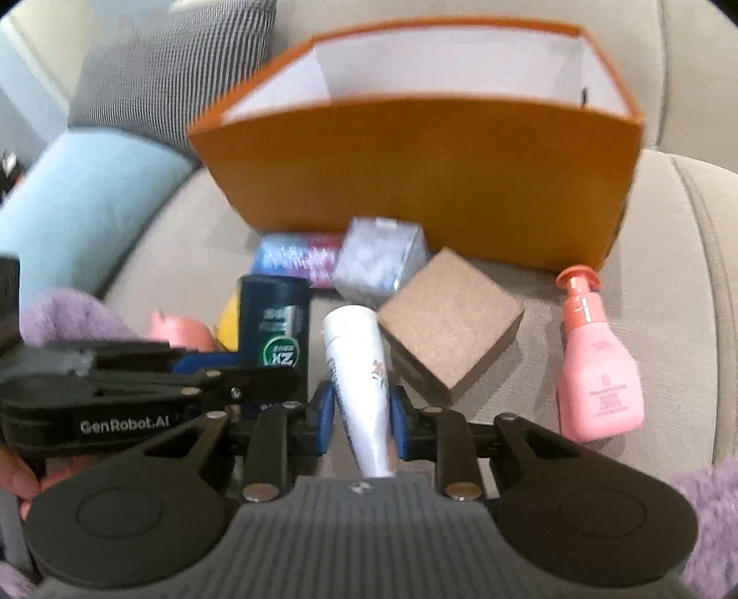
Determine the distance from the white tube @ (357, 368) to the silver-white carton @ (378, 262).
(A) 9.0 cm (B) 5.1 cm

A

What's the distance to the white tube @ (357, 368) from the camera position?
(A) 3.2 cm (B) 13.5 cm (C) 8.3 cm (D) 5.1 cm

B

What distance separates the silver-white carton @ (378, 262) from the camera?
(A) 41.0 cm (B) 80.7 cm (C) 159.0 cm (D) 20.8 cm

D

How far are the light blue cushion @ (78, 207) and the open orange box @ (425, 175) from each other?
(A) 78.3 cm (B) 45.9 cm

B

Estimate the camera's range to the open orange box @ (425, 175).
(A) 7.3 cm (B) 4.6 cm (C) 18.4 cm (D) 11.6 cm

C

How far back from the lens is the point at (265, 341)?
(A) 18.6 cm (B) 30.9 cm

A

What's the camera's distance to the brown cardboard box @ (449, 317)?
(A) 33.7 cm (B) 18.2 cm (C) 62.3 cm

B

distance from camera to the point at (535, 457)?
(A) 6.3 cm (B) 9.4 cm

A

